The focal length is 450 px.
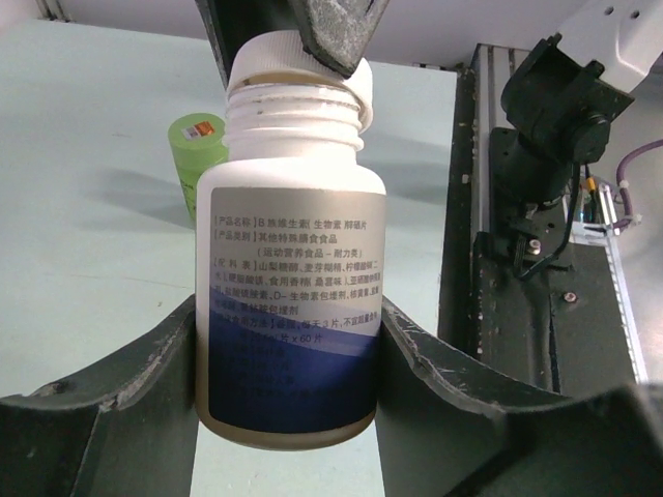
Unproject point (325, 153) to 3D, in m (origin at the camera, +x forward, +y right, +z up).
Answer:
(0.105, -0.002, 0.022)

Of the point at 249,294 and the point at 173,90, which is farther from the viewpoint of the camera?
the point at 173,90

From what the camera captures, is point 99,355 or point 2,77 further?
point 2,77

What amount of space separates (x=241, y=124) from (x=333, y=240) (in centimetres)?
3.5

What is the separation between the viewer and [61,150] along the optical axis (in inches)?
19.70

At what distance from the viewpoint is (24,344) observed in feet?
1.15

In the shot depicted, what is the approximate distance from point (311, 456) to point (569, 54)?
36.4 cm

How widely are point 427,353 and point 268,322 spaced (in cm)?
3.5

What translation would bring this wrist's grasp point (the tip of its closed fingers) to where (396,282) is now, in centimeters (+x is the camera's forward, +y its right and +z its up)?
(26.4, 7.1, -1.1)

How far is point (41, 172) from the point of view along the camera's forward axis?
476 mm

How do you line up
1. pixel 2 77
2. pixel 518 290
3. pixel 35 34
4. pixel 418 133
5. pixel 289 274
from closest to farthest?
1. pixel 289 274
2. pixel 518 290
3. pixel 418 133
4. pixel 2 77
5. pixel 35 34

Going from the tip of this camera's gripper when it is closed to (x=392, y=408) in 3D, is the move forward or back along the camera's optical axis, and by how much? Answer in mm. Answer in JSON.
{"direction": "back", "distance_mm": 35}

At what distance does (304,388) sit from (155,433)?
3.3cm

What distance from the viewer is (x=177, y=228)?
437 mm

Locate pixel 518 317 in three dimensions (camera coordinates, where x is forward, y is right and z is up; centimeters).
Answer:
(39.1, 15.8, -5.9)

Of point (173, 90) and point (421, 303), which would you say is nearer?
point (421, 303)

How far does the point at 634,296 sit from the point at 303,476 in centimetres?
33.0

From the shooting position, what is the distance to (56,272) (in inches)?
15.52

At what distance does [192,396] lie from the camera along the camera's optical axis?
0.11m

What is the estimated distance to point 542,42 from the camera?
14.82 inches

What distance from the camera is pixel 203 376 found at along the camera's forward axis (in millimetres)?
108

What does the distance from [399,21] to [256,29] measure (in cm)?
61.2

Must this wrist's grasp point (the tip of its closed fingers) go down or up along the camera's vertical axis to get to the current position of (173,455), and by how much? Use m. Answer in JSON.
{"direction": "down", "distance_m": 0.026}

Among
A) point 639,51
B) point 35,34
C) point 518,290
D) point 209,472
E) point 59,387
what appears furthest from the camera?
point 35,34

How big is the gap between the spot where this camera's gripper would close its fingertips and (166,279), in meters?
0.29

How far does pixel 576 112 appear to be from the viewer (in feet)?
1.19

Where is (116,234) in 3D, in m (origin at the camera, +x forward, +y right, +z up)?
(0.427, -0.214, 0.014)
